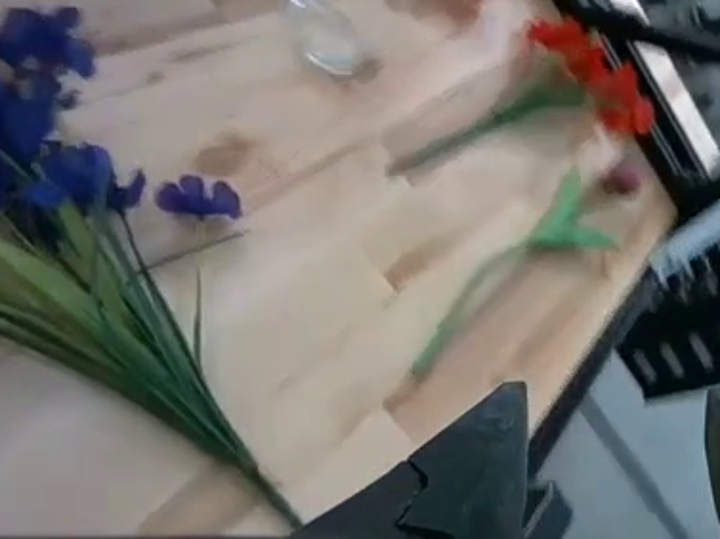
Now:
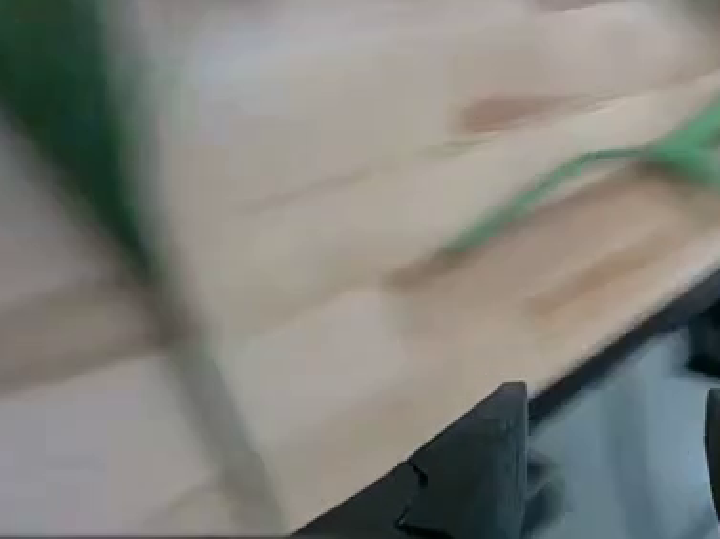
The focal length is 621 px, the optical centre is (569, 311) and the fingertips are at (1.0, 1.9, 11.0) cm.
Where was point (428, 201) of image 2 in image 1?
[390, 340]
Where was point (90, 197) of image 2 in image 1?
[178, 429]
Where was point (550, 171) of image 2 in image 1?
[466, 285]
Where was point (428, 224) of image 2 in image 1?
[398, 356]
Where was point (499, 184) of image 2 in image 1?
[434, 309]
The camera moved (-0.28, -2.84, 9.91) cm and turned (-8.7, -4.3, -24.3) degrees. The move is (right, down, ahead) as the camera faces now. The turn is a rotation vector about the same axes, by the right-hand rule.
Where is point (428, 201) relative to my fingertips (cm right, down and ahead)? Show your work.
In image 1: (390, 340)
Lens distortion: small
With the camera's turn undone = (390, 340) rotated by (8.7, 4.3, 24.3) degrees = (460, 182)
Disparity in x = 460 − 428 = 32 px
Pixels from centre = 460 − 569 = -109 px
Depth = (focal length × move right − pixels from centre × move ahead) / disparity = (621 × (-0.28) − (-109) × 9.91) / 32 = (-173.88 − (-1080.19)) / 32 = 906.31 / 32 = 28.3 cm
Right of the camera = (x − centre x) × depth / focal length = (428 − 569) × 28.3 / 621 = -6.4 cm
Down from the camera = (y − centre y) × depth / focal length = (201 − 311) × 28.3 / 621 = -5.0 cm
From the fingertips = (right, down, depth) − fingertips = (-6.4, -5.0, 28.3) − (1.0, 1.9, 11.0) = (-7.4, -6.9, 17.3) cm
Between the fingers? no
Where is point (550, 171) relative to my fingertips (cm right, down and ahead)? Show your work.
In image 1: (466, 285)
Lens distortion: small, but the point shifts too little to triangulate reliably
Depth by eye ≈ 32.2 cm
Right of the camera = (x − centre x) × depth / focal length = (550 − 569) × 32.2 / 621 = -1.0 cm
Down from the camera = (y − centre y) × depth / focal length = (171 − 311) × 32.2 / 621 = -7.3 cm
From the fingertips = (right, down, depth) − fingertips = (-1.0, -7.3, 32.2) − (1.0, 1.9, 11.0) = (-2.0, -9.2, 21.2) cm
Between the fingers? no
